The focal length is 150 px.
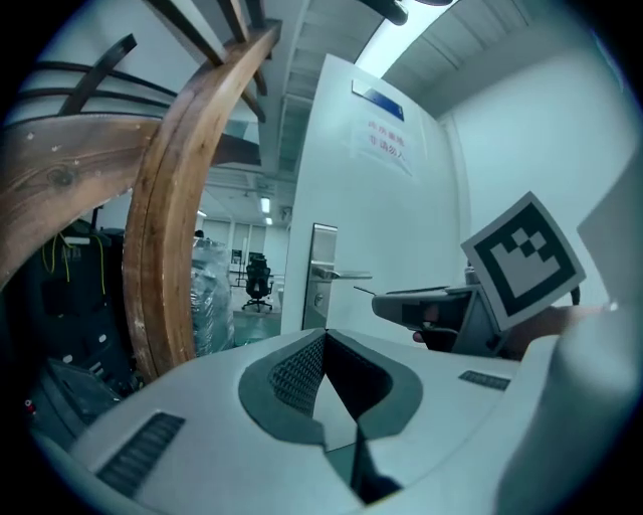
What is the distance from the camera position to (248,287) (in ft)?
9.302

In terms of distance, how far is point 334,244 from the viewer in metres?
0.406

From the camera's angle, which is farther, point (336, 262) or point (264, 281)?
point (264, 281)

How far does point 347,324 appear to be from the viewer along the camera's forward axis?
439 millimetres

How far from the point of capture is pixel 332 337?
0.095 meters

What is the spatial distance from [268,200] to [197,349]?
3.298 meters

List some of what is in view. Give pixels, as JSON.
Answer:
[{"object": "lock plate", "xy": [323, 274]}]

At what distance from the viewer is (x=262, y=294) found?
2.880 m

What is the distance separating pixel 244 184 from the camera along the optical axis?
267.2 centimetres

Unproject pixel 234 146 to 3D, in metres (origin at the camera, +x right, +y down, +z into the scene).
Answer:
(-0.627, -0.781, 0.840)

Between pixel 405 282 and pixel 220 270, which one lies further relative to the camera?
pixel 220 270

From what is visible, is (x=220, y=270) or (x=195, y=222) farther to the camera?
(x=220, y=270)

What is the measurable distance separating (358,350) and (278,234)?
11.753 feet

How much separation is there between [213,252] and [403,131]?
117.0 centimetres

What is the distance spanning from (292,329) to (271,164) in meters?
2.270

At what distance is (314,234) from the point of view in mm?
386

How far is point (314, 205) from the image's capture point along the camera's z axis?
387mm

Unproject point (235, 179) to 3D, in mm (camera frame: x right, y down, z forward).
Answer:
(-1654, -1458, 2441)
